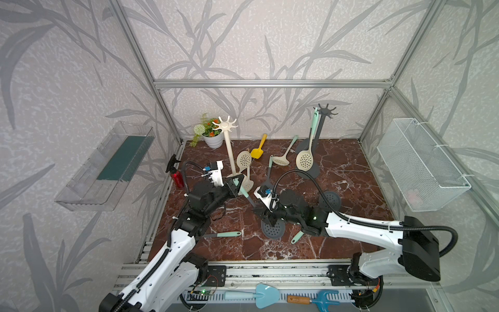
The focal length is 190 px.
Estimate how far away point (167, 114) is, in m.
1.076
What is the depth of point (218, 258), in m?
0.795
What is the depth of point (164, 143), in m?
1.113
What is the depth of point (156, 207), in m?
0.986
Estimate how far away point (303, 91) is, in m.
1.020
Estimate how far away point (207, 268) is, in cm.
67.7
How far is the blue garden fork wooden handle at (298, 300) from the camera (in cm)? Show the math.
Actual size ~ 8.8 cm
Endpoints: (286, 298), (311, 301)
Apparent size = sqrt((311 - 286)**2 + (301 - 298)**2) = 25 px
Distance = focal length * actual size / apparent size = 190 * 8.8 / 25 = 66.9 cm
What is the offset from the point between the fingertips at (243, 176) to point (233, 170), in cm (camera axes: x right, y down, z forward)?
-6.8, -0.7, 18.1
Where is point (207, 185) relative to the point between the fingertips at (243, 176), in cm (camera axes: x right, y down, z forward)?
-9.2, 1.0, -17.1
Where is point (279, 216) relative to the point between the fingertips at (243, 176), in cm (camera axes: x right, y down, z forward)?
13.0, 12.5, -9.7
